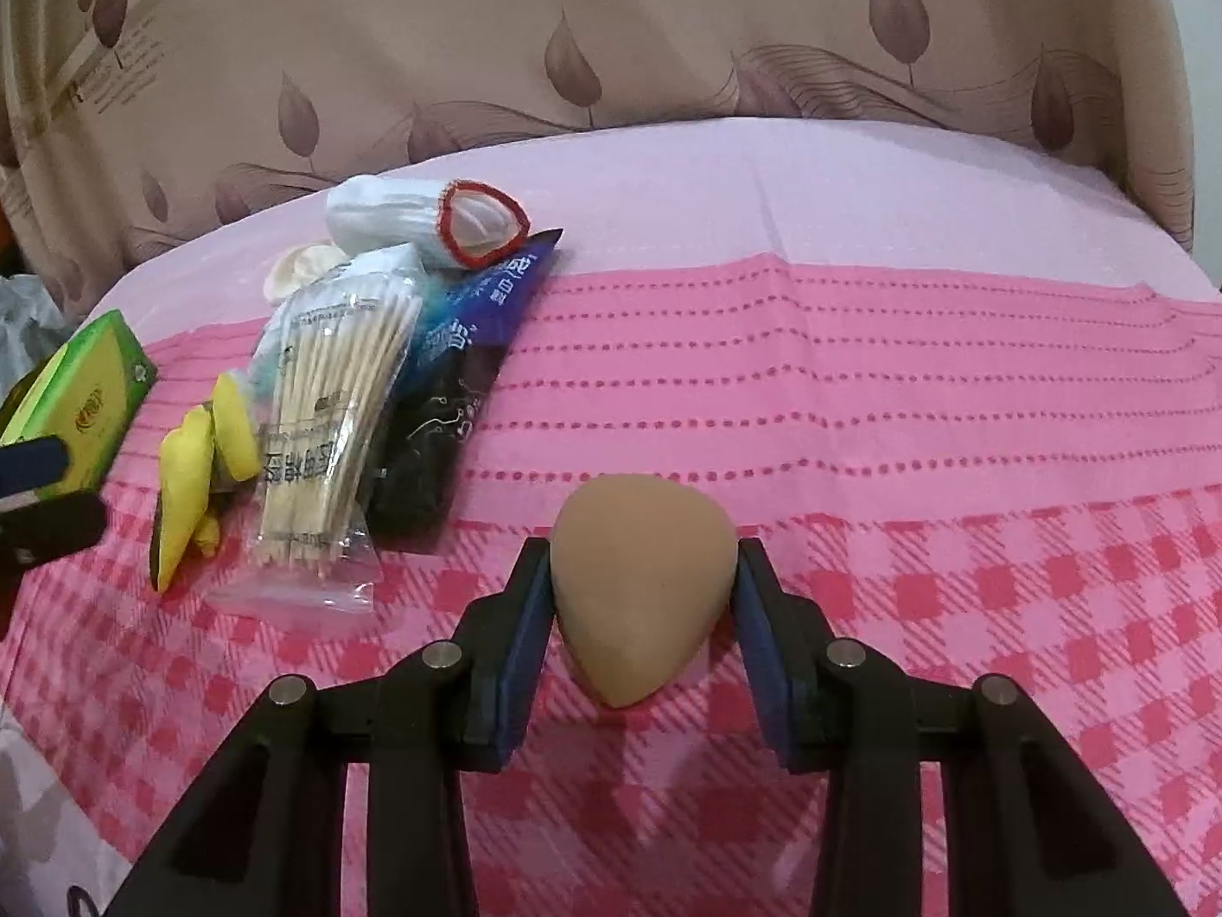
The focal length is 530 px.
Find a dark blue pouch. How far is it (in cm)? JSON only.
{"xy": [465, 349], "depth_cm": 18.4}
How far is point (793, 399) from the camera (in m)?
0.170
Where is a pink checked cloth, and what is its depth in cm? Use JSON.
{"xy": [949, 436], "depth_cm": 15.3}
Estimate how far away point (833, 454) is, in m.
0.154
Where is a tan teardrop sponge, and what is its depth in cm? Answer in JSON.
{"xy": [642, 591], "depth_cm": 9.8}
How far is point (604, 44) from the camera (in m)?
0.319
